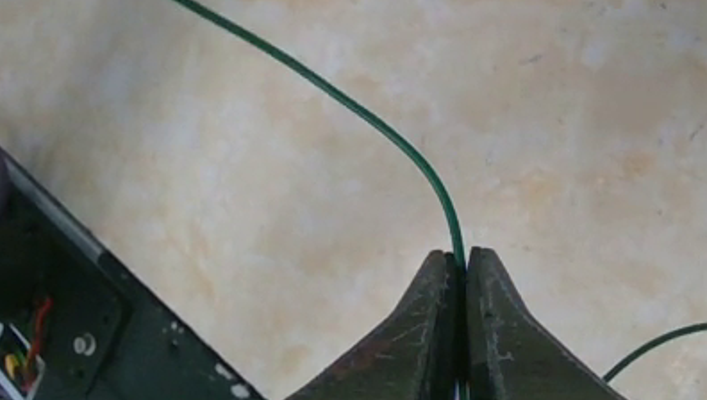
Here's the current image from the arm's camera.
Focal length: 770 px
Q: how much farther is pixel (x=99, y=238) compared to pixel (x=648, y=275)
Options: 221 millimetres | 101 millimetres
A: 221 millimetres
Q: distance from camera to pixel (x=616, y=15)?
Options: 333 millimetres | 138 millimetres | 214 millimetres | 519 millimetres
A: 333 millimetres
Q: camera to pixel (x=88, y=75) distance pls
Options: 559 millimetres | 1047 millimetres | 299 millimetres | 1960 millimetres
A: 559 millimetres
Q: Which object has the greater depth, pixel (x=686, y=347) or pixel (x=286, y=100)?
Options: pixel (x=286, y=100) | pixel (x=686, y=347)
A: pixel (x=286, y=100)
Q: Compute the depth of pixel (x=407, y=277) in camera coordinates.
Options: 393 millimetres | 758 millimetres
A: 393 millimetres
